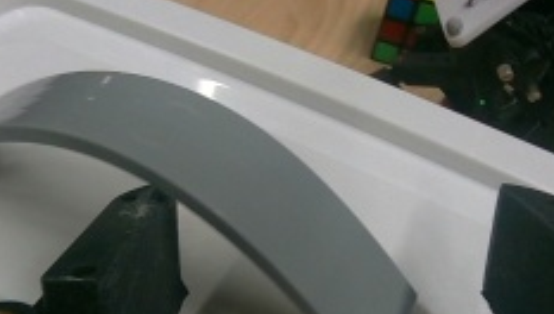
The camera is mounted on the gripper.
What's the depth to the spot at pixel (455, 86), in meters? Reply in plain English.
The spot at pixel (455, 86) appears at a camera distance of 0.281 meters.
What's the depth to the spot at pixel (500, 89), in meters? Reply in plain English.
The spot at pixel (500, 89) appears at a camera distance of 0.244 meters.
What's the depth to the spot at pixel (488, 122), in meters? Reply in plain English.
The spot at pixel (488, 122) appears at a camera distance of 0.242 meters.
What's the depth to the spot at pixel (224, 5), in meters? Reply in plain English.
The spot at pixel (224, 5) appears at a camera distance of 0.402 meters.
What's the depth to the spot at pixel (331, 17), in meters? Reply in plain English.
The spot at pixel (331, 17) appears at a camera distance of 0.407 meters.
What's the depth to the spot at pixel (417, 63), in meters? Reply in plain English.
The spot at pixel (417, 63) appears at a camera distance of 0.299 meters.
